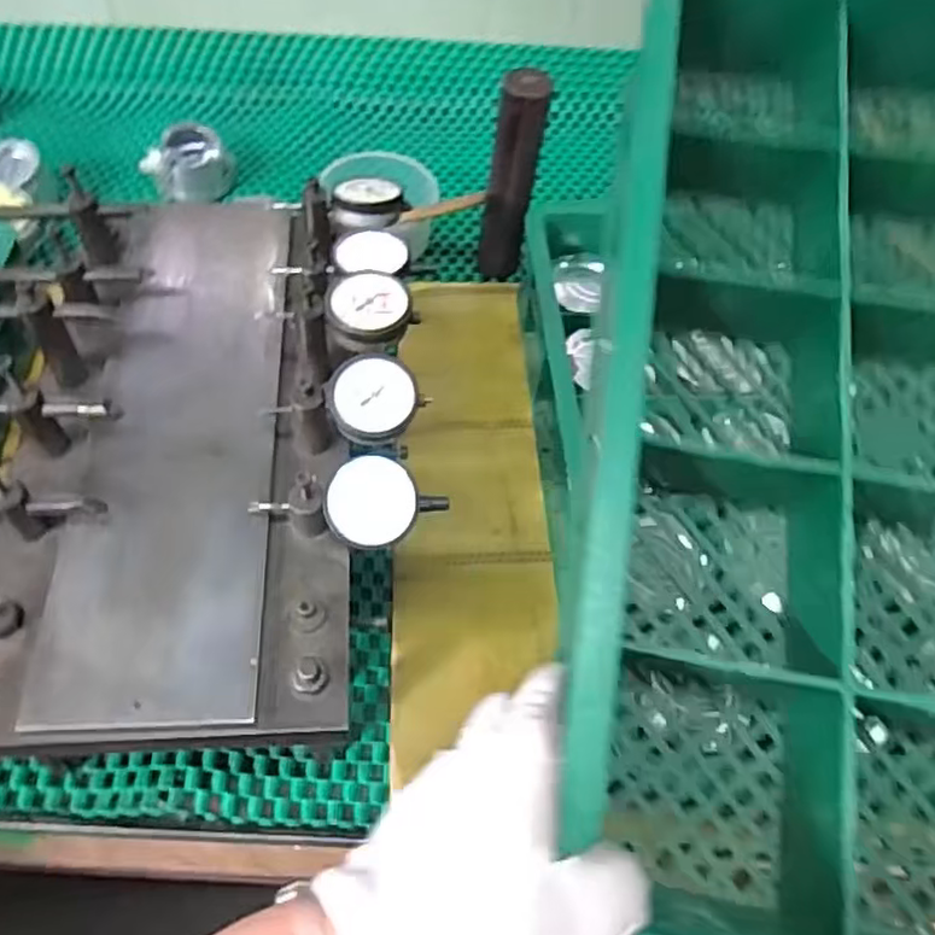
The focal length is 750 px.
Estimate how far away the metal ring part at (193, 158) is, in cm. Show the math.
Edge pixels: (138, 163), (235, 163)
Actual size: about 11.3 cm
Size in the image = 235 - 138 = 97 px
Distance from the camera = focal length * actual size / size in the image = 750 * 11.3 / 97 = 87.4 cm
